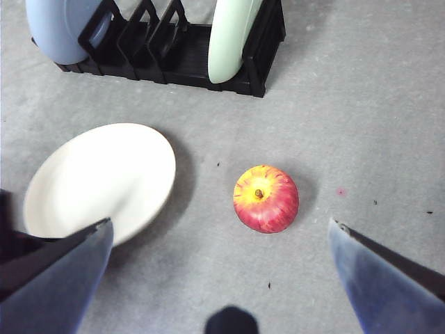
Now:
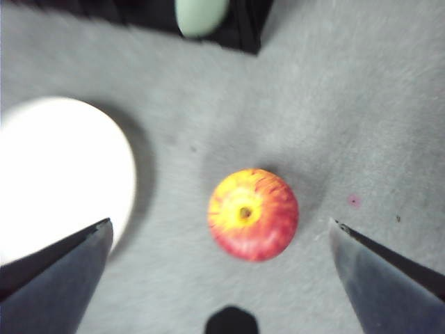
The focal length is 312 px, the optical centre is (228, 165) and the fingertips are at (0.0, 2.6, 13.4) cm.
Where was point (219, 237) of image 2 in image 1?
[241, 211]
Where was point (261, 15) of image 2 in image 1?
[265, 69]
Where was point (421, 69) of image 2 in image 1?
[382, 99]
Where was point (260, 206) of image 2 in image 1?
[269, 187]
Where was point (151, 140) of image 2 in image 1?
[185, 160]
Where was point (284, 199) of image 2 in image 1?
[286, 181]
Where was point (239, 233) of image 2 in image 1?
[255, 206]
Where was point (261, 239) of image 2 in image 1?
[271, 207]
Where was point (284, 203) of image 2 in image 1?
[286, 183]
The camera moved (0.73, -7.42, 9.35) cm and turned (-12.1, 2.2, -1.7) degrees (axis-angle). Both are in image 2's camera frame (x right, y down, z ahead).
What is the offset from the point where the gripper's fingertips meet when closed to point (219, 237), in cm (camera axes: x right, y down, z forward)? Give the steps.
In image 1: (241, 211)
Lens distortion: small
Corrected for the turn = (241, 211) rotated by (12.1, -2.2, 1.7) degrees = (229, 145)
Parallax in y = 145 − 237 = -92 px
Pixels from centre = 145 − 165 = -20 px
Depth = (focal length × move down − pixels from centre × move ahead) / parallax = (312 × (-7.42) − (-20) × 9.35) / (-92) = (-2315.04 − (-187)) / (-92) = -2128.04 / (-92) = 23.1 cm
Right of the camera = (x − centre x) × depth / focal length = (219 − 228) × 23.1 / 312 = -0.7 cm
Down from the camera = (y − centre y) × depth / focal length = (237 − 165) × 23.1 / 312 = 5.3 cm
Offset = (right, down, depth) − fingertips = (-0.7, 5.3, 23.1) − (0.0, 2.6, 13.4) = (-0.7, 2.7, 9.7) cm
Between the fingers? no
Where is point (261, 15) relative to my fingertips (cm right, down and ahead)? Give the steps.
In image 1: (265, 69)
Lens distortion: small, but there's too little parallax to triangulate reliably
Estimated depth ≈ 31.3 cm
Right of the camera = (x − centre x) × depth / focal length = (261 − 228) × 31.3 / 312 = 3.3 cm
Down from the camera = (y − centre y) × depth / focal length = (15 − 165) × 31.3 / 312 = -15.0 cm
Offset = (right, down, depth) − fingertips = (3.3, -15.0, 31.3) − (0.0, 2.6, 13.4) = (3.3, -17.6, 17.9) cm
Between the fingers? no
